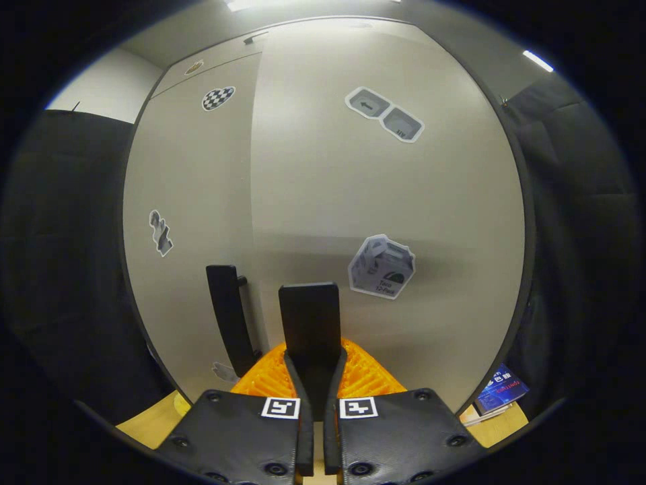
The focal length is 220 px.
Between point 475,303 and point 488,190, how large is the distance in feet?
0.320

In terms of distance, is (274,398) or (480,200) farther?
(480,200)

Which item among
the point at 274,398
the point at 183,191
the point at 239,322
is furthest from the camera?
the point at 183,191

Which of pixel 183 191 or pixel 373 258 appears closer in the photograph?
pixel 373 258

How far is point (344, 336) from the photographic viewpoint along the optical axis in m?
0.141

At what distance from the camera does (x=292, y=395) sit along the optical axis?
2.73 inches

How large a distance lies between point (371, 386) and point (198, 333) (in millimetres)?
233

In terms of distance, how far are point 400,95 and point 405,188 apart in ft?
0.285

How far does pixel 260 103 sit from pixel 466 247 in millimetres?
192

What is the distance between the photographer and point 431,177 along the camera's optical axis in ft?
0.404

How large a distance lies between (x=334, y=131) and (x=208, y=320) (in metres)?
0.245

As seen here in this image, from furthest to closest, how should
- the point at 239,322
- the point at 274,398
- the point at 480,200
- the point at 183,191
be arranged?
1. the point at 183,191
2. the point at 239,322
3. the point at 480,200
4. the point at 274,398

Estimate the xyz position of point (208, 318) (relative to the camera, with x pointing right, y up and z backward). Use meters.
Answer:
(-0.130, -0.097, -0.206)

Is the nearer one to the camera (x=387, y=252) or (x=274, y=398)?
(x=274, y=398)

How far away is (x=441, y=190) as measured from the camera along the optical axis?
12.4 cm

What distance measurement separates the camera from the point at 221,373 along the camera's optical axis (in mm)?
218

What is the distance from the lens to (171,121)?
19.1cm

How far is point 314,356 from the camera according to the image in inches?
4.18

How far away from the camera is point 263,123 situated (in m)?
0.128

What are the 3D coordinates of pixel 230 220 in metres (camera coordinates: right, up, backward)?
(-0.087, 0.024, -0.189)

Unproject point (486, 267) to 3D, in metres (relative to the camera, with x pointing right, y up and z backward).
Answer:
(0.123, -0.020, -0.126)

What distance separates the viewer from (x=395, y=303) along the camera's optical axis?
0.440 feet

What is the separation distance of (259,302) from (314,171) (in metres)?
0.146
